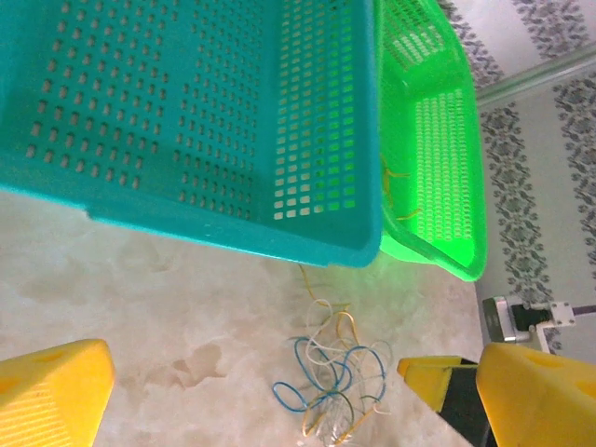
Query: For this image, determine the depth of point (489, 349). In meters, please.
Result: 0.091
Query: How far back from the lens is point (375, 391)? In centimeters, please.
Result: 41.1
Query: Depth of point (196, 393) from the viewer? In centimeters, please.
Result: 26.3
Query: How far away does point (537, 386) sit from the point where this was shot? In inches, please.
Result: 2.9
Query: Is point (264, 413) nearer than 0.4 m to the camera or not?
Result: yes
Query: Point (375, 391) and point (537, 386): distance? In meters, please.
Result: 0.374
